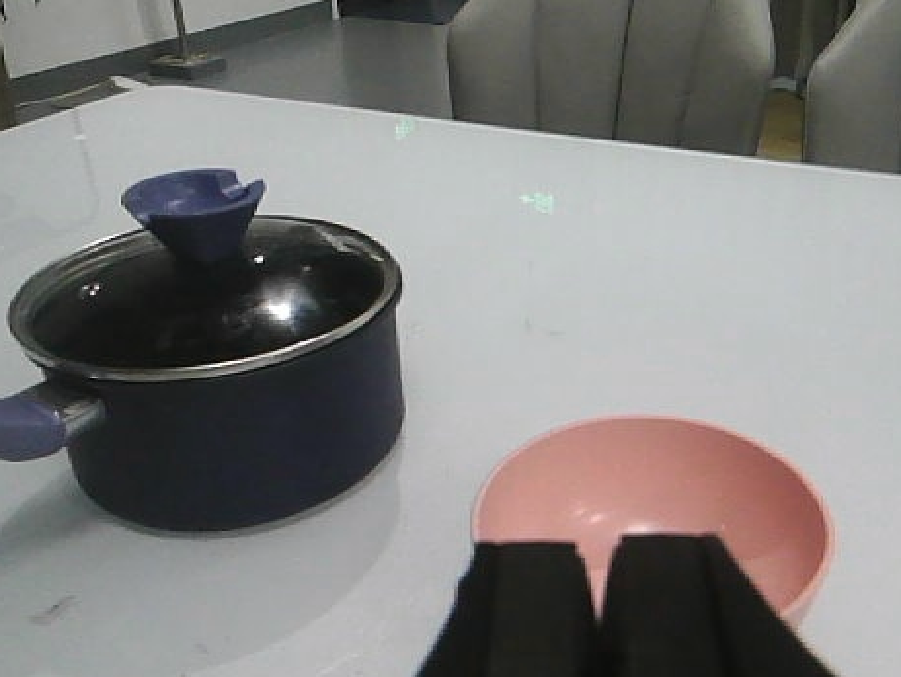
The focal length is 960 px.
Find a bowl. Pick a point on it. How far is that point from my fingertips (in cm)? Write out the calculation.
Where the fingertips would meet: pixel (600, 612), depth: about 11.7 cm
Bowl: pixel (591, 482), depth: about 41.3 cm
Forward = object depth - fingertip depth = 41.3 - 11.7 = 29.6 cm
Right of the fingertips: about 0.4 cm
Down from the fingertips: about 2.6 cm
Distance = sqrt(forward^2 + right^2 + down^2) = sqrt(29.6^2 + 0.4^2 + 2.6^2) = 29.7 cm
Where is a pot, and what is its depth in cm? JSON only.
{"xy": [215, 350], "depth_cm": 40.3}
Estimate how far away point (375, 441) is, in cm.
46.8
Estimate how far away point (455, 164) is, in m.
0.90
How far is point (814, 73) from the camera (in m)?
1.20
